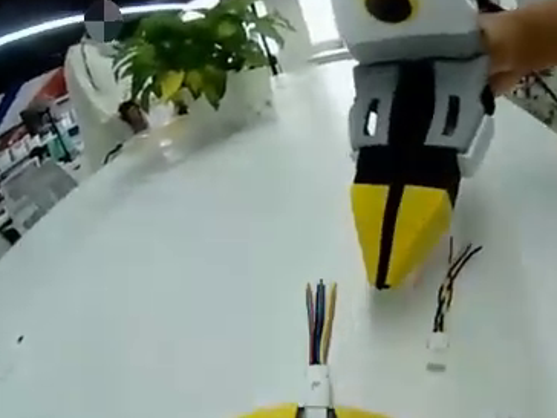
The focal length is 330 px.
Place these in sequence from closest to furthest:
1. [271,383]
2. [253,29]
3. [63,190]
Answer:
1. [271,383]
2. [253,29]
3. [63,190]

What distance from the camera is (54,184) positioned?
2.22 meters

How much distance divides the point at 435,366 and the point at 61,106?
17.180ft

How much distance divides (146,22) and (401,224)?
2.297 feet

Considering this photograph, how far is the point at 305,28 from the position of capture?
4.42 metres

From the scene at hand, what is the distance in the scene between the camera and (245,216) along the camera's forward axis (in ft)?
1.00

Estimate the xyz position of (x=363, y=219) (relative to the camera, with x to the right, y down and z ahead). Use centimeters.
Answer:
(4.0, 0.5, 14.8)

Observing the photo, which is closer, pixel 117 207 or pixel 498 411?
pixel 498 411

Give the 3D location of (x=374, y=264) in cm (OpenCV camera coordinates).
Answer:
(4.3, 2.5, 14.0)

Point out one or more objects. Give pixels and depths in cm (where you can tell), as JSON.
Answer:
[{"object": "white tabletop", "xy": [141, 336], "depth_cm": 20.2}, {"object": "multicoloured cable", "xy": [319, 314]}, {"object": "white JST connector", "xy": [319, 389], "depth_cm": 11.8}]

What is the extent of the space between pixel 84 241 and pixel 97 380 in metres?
0.31

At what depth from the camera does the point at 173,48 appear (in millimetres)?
561

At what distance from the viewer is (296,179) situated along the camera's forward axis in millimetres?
343

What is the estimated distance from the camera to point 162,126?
65.4 centimetres

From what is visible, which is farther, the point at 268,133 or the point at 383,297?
the point at 268,133

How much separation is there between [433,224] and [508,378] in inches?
3.08

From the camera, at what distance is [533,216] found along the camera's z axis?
0.18 metres

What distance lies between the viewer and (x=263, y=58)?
64.8cm
